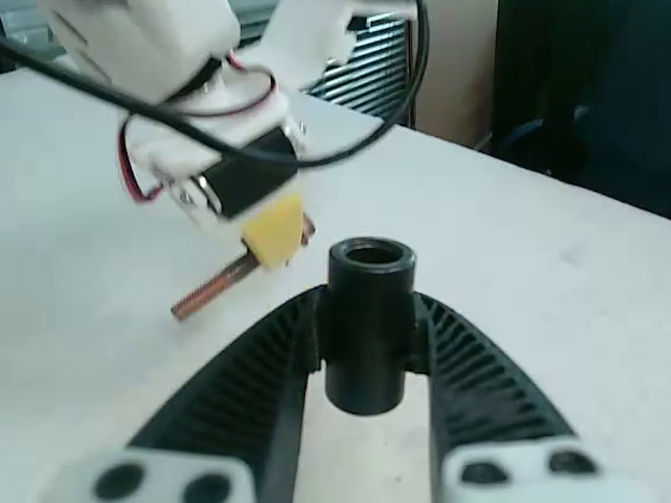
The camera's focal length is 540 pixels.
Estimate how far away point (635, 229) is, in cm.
41.0
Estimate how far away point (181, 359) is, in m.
0.287
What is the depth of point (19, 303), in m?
0.312
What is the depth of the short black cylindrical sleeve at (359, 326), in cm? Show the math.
Real span ≈ 2.1 cm
Endpoints: (325, 326), (415, 326)
Apparent span = 415 - 325 = 90 px
Distance from the camera = focal length × real span / apparent span = 540 × 2.1 / 90 = 12.6 cm
